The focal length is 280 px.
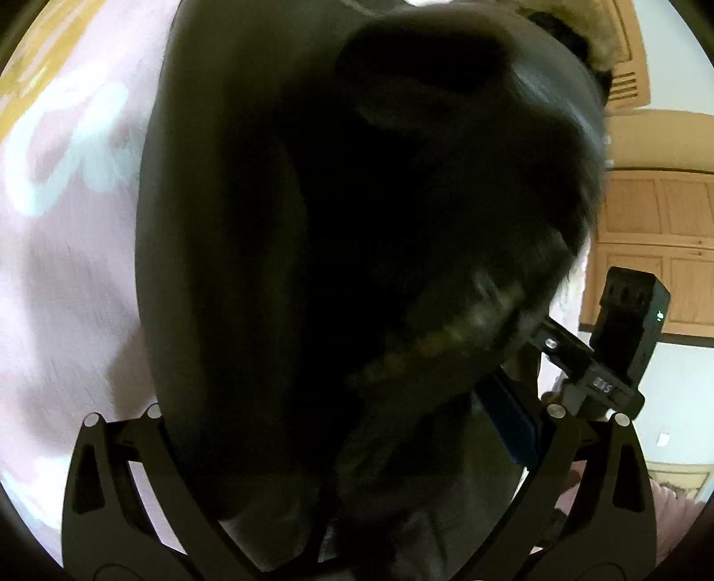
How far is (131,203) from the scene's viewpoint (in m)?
0.093

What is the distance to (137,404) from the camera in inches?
3.81

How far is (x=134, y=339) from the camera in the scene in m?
0.098

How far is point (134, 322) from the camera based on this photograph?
0.322ft
